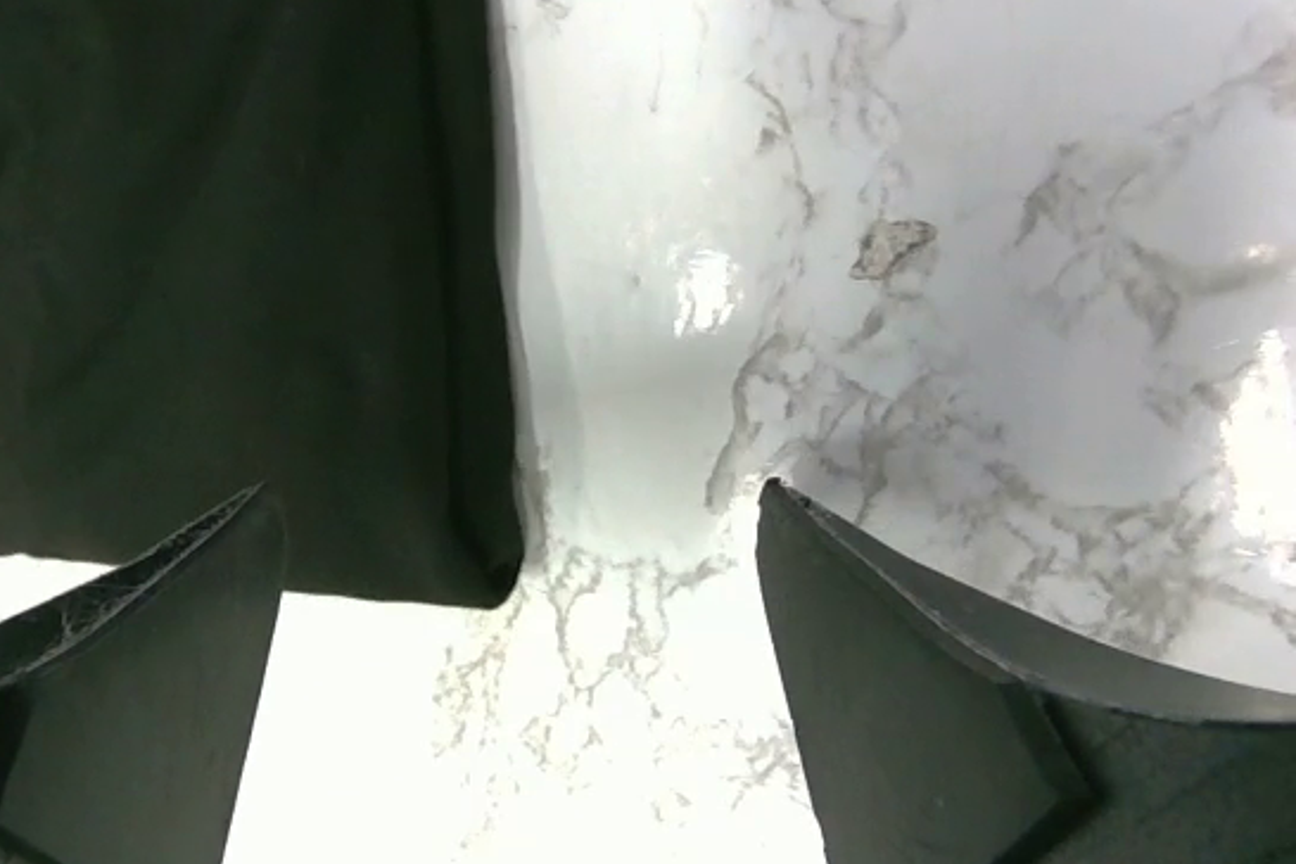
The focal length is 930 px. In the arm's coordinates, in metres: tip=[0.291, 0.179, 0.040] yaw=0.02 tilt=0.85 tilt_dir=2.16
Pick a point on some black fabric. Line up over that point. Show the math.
Black fabric: at (164, 51)
Where the gripper would land: (599, 468)
Error right in the picture ≈ -0.085 m
Error up in the picture ≈ 0.079 m
Picture right, in the arm's axes = (cos(yaw), sin(yaw)) = (cos(0.02), sin(0.02)) = (1.000, 0.020)
Picture up, in the arm's axes = (-sin(yaw), cos(yaw)) = (-0.020, 1.000)
Move = error right × picture right + error up × picture up = -0.085 × (1.000, 0.020) + 0.079 × (-0.020, 1.000) = (-0.087, 0.077) m
Goal = tip + move = (0.291, 0.179) + (-0.087, 0.077) = (0.204, 0.256) m
Length of the move = √((-0.087)² + 0.077²) = 0.116 m
Lined up already (within 0.02 m)? 0.116 ≥ 0.02, so no
